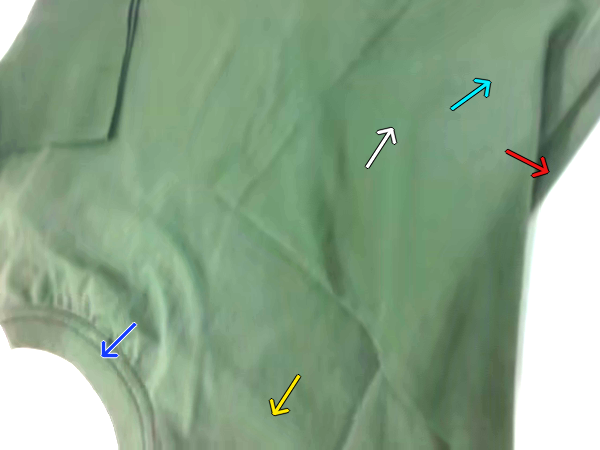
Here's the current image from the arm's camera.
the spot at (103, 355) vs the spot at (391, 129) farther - the spot at (103, 355)
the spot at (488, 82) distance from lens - 9.6 in
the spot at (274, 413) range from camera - 10.1 in
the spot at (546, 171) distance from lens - 8.9 in
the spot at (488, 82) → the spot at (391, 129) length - 1.8 in
